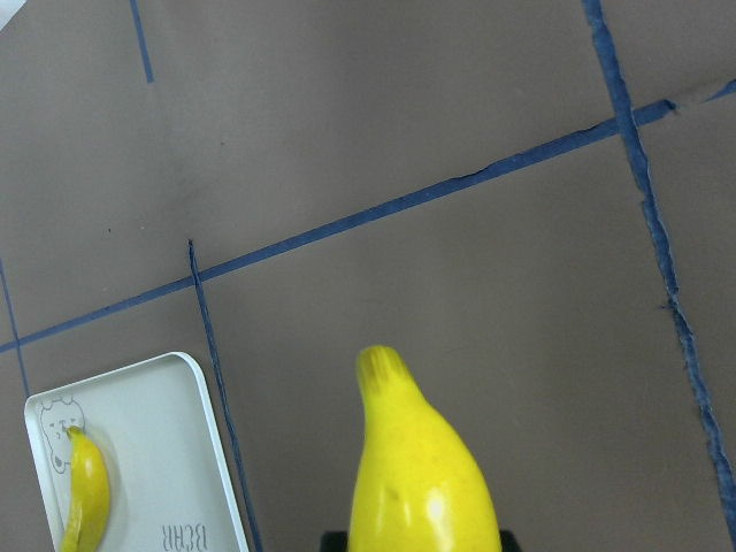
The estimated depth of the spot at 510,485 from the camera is 370 mm.
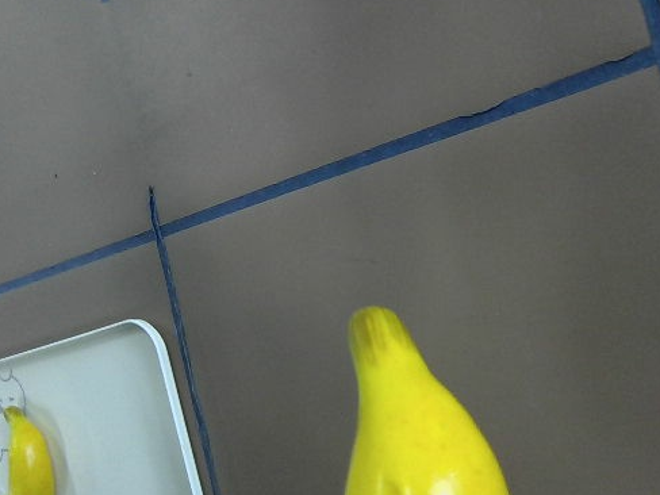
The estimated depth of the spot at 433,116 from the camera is 378 mm.
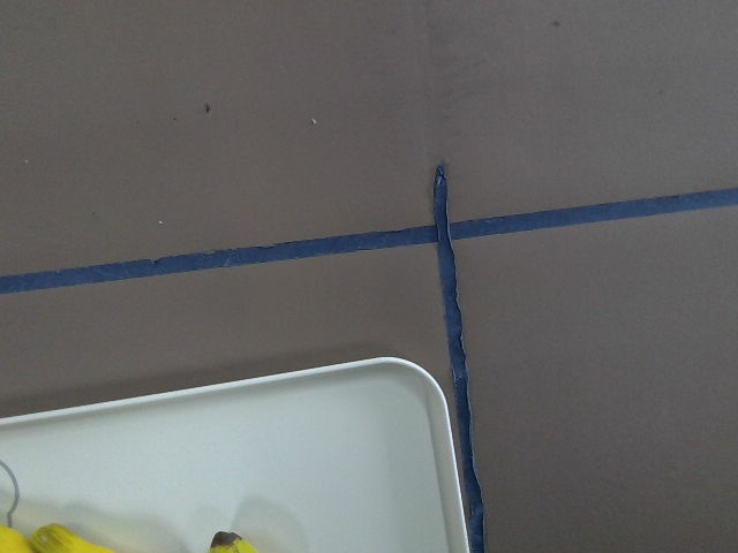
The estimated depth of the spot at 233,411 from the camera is 308 mm.
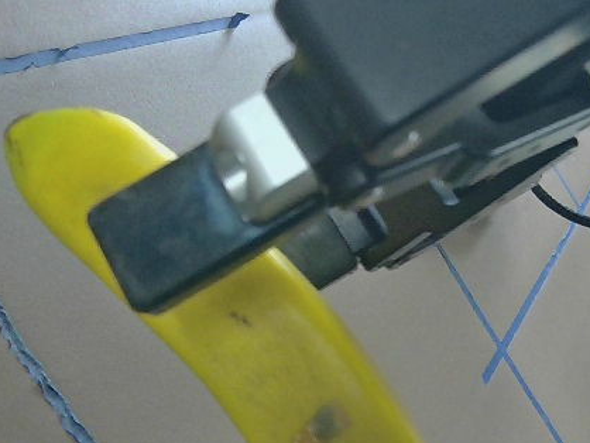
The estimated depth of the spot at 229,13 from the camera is 570 mm.
